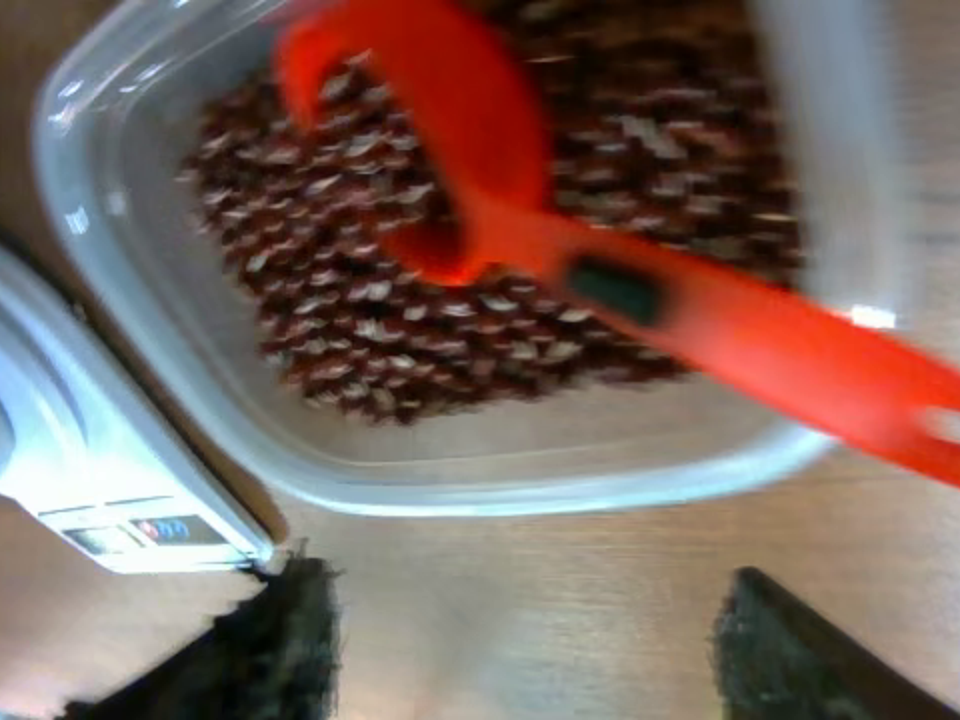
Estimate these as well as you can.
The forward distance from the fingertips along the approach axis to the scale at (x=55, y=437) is 16.7 cm.
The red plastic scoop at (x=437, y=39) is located 9.8 cm from the end effector's fingertips.
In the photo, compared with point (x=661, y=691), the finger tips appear higher.
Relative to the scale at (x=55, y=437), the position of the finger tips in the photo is lower.
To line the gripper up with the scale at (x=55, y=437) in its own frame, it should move 21.1 cm to the left and 7.6 cm down.
